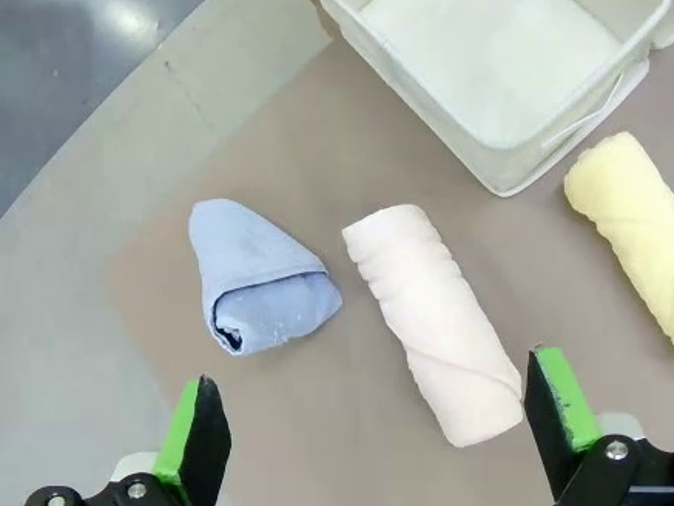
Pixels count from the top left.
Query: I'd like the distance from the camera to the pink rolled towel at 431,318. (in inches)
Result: Approx. 18.1 in
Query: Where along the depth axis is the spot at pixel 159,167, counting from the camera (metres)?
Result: Approx. 1.702 m
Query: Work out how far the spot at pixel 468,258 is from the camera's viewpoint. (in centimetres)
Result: Approx. 53.0 cm
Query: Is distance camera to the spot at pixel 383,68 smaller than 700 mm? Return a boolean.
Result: True
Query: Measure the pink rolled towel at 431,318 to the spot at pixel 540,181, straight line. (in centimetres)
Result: Approx. 17.9 cm
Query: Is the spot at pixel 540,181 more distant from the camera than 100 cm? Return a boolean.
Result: False
